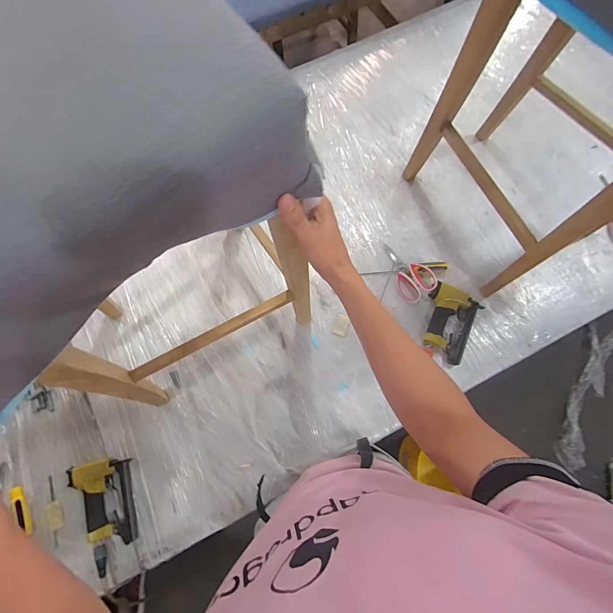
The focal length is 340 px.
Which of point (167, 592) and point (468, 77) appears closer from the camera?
point (468, 77)

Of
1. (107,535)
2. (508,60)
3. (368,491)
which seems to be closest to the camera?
(368,491)

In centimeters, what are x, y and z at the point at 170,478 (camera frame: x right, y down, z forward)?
(-32.6, 41.3, 82.0)

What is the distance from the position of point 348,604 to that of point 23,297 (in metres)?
0.322

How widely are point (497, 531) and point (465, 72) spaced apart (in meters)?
0.799

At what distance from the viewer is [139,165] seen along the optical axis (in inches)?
10.39

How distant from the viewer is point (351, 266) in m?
0.428

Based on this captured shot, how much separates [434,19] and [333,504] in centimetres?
156.5

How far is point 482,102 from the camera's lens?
106.4cm

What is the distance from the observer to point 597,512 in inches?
9.27

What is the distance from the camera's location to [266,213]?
1.177 ft

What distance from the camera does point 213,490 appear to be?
81.6 centimetres

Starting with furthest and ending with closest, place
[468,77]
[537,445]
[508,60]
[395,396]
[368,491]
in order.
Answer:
[537,445] → [508,60] → [468,77] → [395,396] → [368,491]

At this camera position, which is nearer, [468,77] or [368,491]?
[368,491]

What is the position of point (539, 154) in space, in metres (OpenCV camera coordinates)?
(0.709, -0.461, 1.036)

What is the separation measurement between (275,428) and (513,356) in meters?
0.647

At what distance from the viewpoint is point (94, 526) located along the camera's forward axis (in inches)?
30.44

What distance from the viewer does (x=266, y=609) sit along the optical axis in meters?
0.262

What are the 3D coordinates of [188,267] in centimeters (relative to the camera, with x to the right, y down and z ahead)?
(-33.4, -10.9, 96.4)

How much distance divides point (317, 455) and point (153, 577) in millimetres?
964

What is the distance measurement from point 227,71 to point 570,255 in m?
1.058

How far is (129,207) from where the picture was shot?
26.5 centimetres

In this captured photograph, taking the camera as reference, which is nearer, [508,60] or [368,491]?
[368,491]
